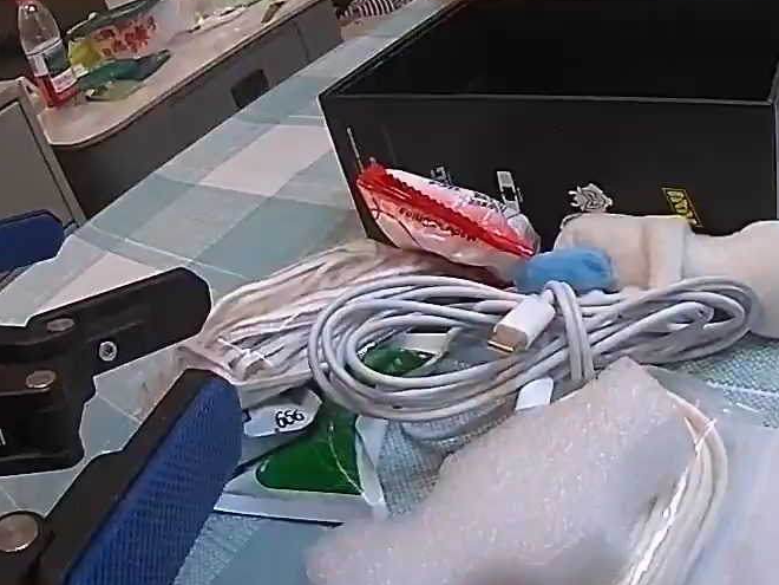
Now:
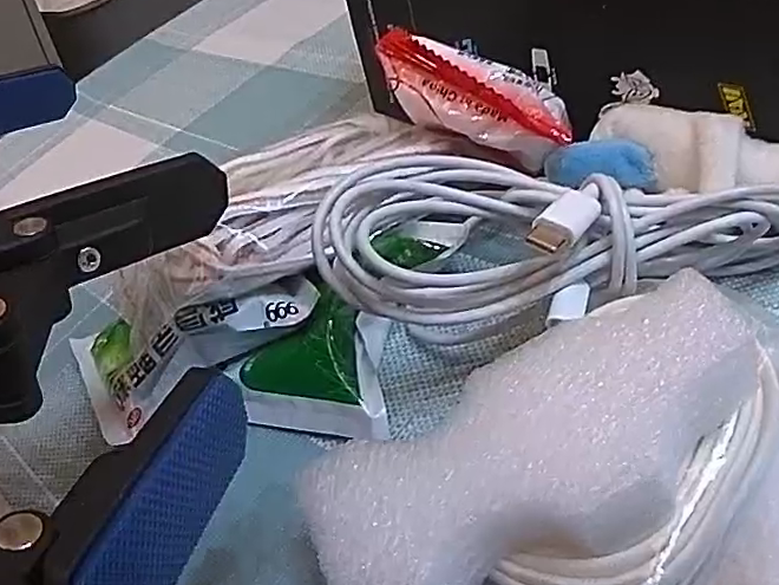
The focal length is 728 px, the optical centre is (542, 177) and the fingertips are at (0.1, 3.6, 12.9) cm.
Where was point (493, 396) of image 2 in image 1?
[465, 477]
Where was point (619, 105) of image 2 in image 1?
[577, 216]
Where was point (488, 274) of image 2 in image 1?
[461, 375]
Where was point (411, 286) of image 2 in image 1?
[396, 390]
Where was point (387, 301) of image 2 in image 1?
[379, 404]
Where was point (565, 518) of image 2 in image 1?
[526, 573]
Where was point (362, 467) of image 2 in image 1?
[359, 541]
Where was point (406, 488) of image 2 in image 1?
[395, 556]
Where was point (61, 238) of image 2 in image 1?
[86, 333]
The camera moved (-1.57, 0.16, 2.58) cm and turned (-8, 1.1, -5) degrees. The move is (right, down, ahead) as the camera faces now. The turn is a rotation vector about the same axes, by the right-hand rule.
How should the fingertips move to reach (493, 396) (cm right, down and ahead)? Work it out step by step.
Match in image 1: (465, 477)
Lens distortion: too large to triangulate
Depth by eye ≈ 12.9 cm
Right of the camera = (x - centre x) · depth / focal length = (493 - 542) · 12.9 / 728 = -0.9 cm
Down from the camera = (y - centre y) · depth / focal length = (396 - 177) · 12.9 / 728 = 3.9 cm
From the fingertips = (right, down, depth) - fingertips = (-0.9, 3.9, 12.9) - (0.1, 3.6, 12.9) = (-1.0, 0.3, 0.0) cm
Would the fingertips close on that exact spot? yes
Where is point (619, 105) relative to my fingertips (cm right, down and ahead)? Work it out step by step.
Match in image 1: (577, 216)
Lens distortion: small
With the camera's turn undone = (577, 216) rotated by (8, -1.1, 5) degrees = (564, 117)
Disparity in x = 564 - 619 = -55 px
Pixels from centre = 564 - 542 = 22 px
Depth = (focal length · move right - pixels from centre · move ahead) / disparity = (728 · (-1.57) - 22 · 2.58) / (-55) = (-1142.96 - 56.76) / (-55) = -1199.72 / (-55) = 21.8 cm
Right of the camera = (x - centre x) · depth / focal length = (619 - 542) · 21.8 / 728 = 2.3 cm
Down from the camera = (y - centre y) · depth / focal length = (105 - 177) · 21.8 / 728 = -2.2 cm
From the fingertips = (right, down, depth) - fingertips = (2.3, -2.2, 21.8) - (0.1, 3.6, 12.9) = (2.2, -5.8, 8.9) cm
Would the fingertips close on that exact spot? no
